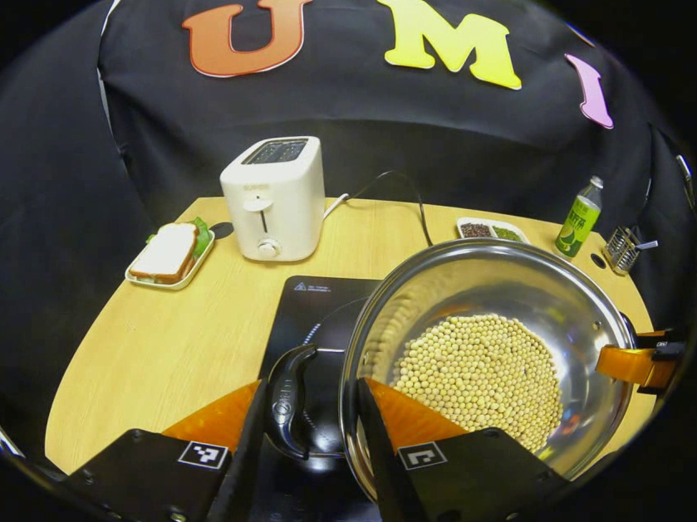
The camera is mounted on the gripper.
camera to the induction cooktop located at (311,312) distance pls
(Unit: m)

0.256

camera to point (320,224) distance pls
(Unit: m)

0.424

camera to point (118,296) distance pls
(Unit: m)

0.284

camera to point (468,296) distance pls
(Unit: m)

0.220

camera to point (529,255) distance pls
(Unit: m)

0.201

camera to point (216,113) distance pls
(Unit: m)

0.438

